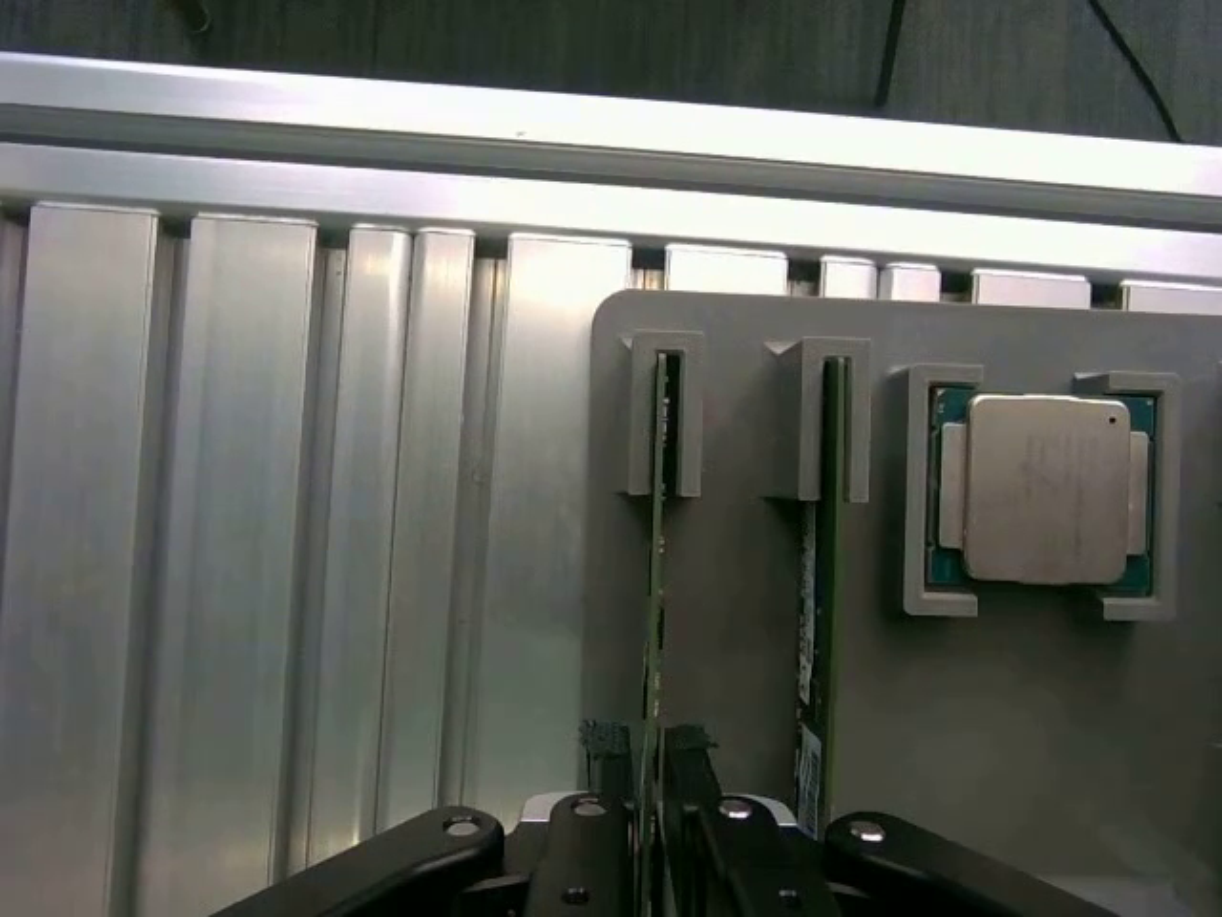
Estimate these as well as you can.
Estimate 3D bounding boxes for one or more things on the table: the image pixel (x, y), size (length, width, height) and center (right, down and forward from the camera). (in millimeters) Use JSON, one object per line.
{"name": "gray plastic holder", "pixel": [799, 444], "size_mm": [35, 18, 30], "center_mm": [45, -8, 175]}

